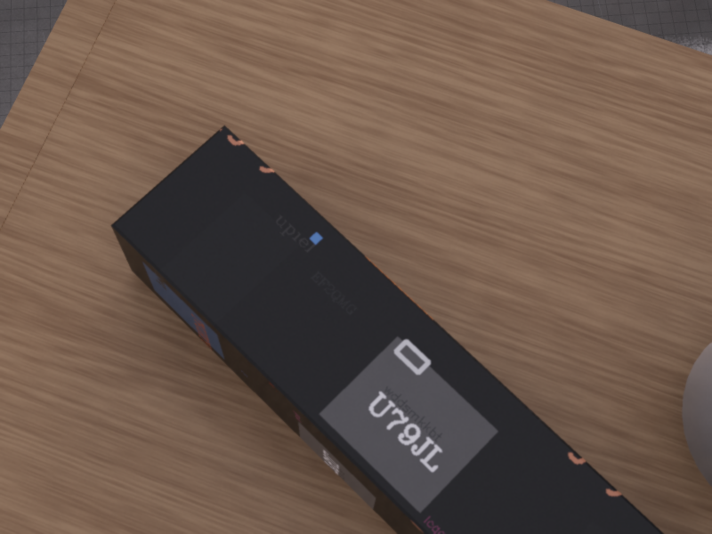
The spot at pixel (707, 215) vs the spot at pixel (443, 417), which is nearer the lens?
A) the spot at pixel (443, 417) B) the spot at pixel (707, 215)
A)
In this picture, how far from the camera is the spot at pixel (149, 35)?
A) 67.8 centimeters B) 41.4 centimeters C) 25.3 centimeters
B)
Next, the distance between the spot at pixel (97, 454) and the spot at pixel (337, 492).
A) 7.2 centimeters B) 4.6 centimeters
A)
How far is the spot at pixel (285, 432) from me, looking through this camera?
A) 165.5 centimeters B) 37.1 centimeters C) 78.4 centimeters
B)
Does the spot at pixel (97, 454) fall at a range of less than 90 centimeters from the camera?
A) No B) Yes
B)
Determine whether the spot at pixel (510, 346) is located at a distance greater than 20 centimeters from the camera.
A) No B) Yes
B)
